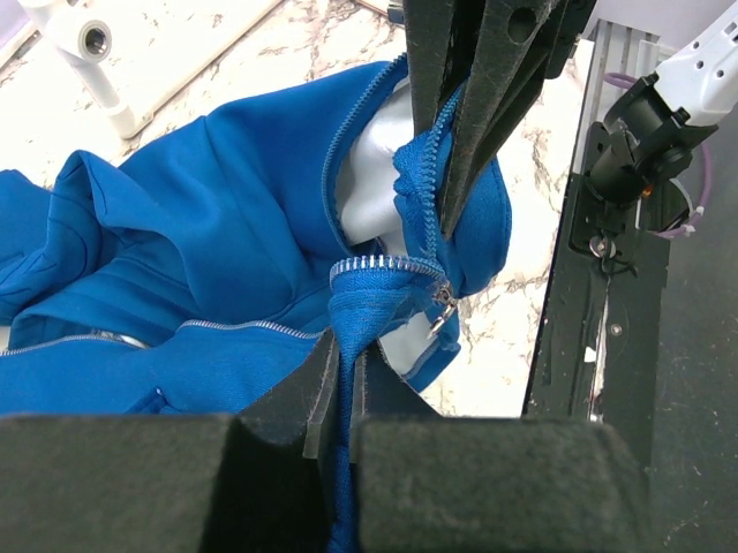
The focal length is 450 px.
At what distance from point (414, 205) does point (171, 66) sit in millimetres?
569

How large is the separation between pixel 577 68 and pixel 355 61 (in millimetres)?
316

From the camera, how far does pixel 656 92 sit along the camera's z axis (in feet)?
1.366

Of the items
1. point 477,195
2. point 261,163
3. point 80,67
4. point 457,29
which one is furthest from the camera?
point 80,67

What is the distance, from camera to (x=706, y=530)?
40.7 centimetres

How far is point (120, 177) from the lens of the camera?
1.117ft

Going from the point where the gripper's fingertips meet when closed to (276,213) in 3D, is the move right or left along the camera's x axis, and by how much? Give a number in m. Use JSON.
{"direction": "left", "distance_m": 0.075}

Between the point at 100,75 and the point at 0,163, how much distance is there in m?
0.180

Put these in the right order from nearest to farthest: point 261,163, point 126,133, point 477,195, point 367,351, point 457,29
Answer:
point 367,351
point 457,29
point 477,195
point 261,163
point 126,133

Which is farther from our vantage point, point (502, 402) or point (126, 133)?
point (126, 133)

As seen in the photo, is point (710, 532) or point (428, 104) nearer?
point (428, 104)

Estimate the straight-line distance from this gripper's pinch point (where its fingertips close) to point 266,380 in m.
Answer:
0.053

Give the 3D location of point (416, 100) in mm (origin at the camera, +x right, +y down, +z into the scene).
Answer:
(15, -62, 155)

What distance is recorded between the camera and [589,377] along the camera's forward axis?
45.7 centimetres

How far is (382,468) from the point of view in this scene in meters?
0.032

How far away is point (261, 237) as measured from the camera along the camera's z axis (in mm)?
369

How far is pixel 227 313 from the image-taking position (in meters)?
0.352

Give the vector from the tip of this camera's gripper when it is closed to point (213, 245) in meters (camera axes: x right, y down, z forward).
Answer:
(-0.109, -0.045, 0.180)

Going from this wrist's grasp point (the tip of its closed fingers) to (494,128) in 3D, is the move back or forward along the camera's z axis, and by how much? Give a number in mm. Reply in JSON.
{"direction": "forward", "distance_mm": 23}

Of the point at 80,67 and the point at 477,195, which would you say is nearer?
the point at 477,195

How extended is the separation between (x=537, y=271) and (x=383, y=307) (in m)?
0.422

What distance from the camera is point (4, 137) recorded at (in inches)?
20.60

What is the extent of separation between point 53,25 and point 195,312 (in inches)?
10.85

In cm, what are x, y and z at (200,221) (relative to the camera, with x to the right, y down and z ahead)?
(-12.6, -4.4, 33.0)

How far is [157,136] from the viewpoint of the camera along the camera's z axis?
0.537m

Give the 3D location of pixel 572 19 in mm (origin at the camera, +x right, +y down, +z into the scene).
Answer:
(69, -90, 153)

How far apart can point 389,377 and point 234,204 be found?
0.308 m
